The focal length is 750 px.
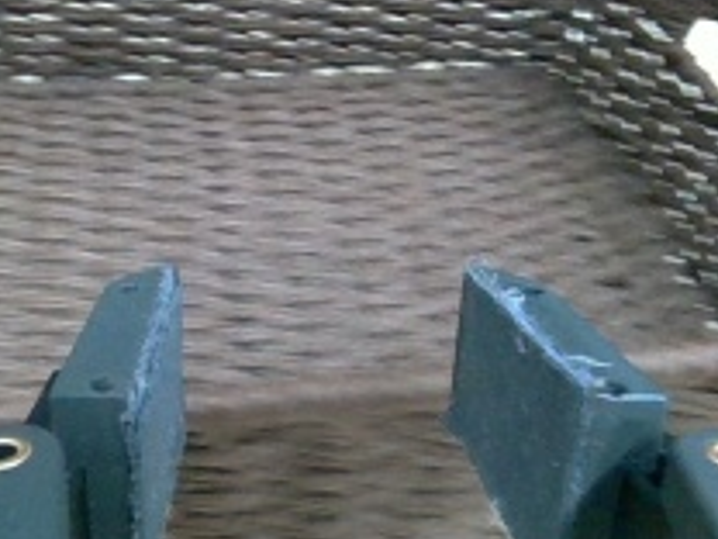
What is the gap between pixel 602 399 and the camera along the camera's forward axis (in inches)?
2.99

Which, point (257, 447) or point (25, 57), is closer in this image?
point (257, 447)

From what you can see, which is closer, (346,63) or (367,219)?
(367,219)

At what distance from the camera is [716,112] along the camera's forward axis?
319mm

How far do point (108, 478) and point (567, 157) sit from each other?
322 millimetres

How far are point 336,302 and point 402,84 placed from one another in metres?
0.14

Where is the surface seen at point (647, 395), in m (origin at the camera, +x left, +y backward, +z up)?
(-0.027, -0.076, -0.012)

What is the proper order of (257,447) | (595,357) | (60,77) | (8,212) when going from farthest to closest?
(60,77) > (8,212) > (257,447) > (595,357)

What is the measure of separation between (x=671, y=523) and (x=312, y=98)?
0.32 metres

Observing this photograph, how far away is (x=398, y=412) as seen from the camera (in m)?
0.15

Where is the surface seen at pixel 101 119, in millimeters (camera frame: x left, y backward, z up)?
(121, -339, 71)

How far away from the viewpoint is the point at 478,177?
34.5 centimetres

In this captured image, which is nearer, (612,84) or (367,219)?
(367,219)

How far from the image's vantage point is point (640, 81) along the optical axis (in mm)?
356

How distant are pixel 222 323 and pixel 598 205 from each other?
0.17 m

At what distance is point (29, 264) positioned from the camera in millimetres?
281

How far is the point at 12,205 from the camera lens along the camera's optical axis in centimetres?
30.0

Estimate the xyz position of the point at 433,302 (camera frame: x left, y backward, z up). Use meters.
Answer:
(-0.028, -0.298, -0.013)

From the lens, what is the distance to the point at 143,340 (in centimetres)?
8.0

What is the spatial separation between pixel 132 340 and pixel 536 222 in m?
0.27

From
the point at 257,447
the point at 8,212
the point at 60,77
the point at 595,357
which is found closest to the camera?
the point at 595,357

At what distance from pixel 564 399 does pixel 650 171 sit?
29.3cm

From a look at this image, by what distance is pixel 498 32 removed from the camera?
1.269 ft
